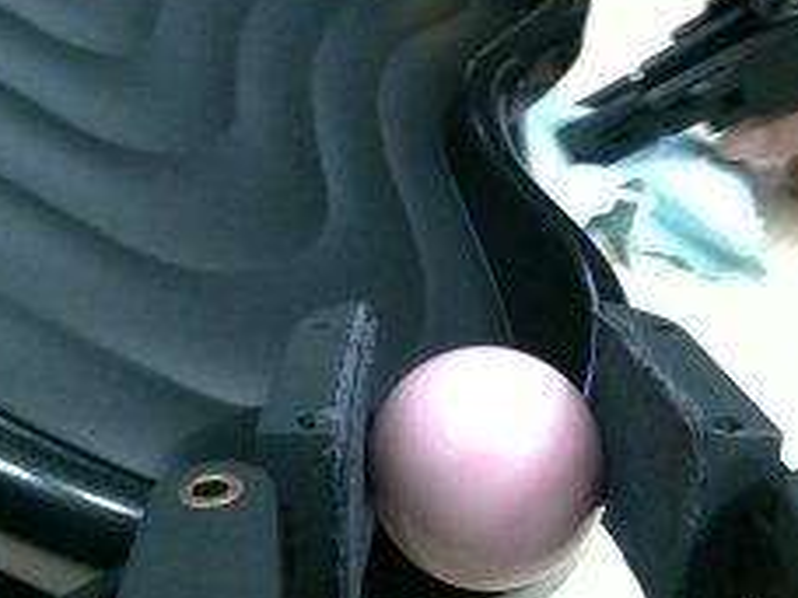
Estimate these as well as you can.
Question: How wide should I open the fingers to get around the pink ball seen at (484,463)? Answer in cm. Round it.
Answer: 3 cm

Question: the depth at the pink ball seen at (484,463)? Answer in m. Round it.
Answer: 0.09 m

